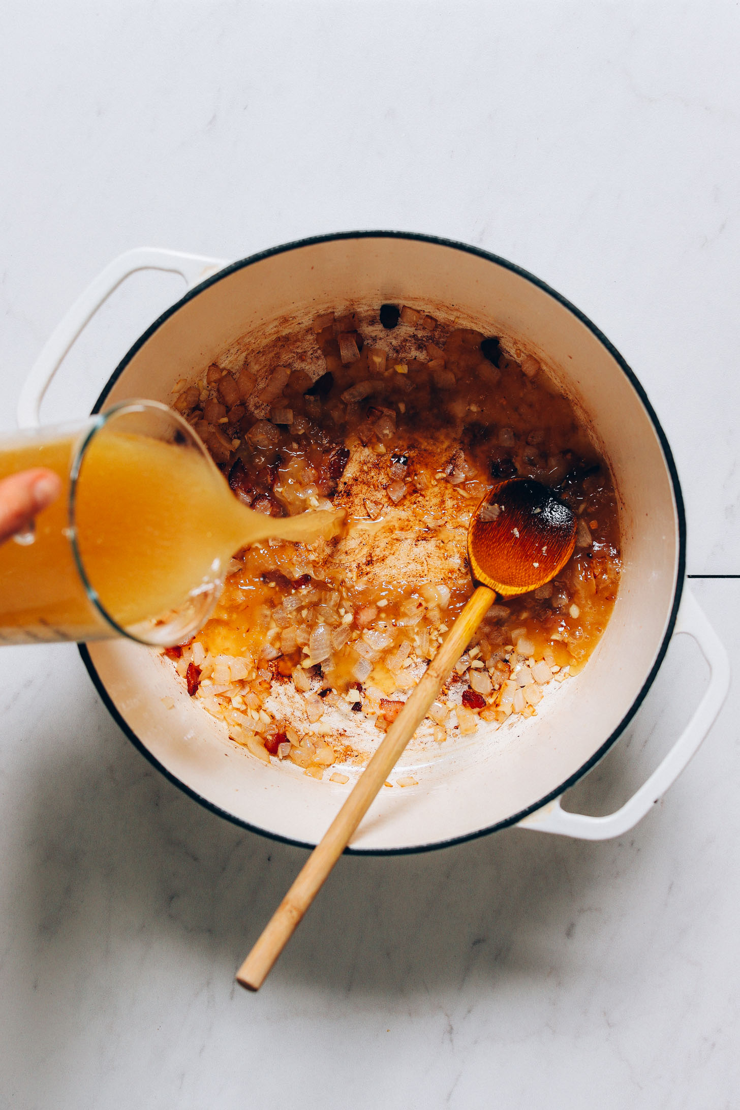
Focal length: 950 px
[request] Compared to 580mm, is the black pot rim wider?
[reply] no
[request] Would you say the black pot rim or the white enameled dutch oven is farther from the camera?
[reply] white enameled dutch oven
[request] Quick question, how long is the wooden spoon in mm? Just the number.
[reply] 291
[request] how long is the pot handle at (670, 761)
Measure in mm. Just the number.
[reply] 101
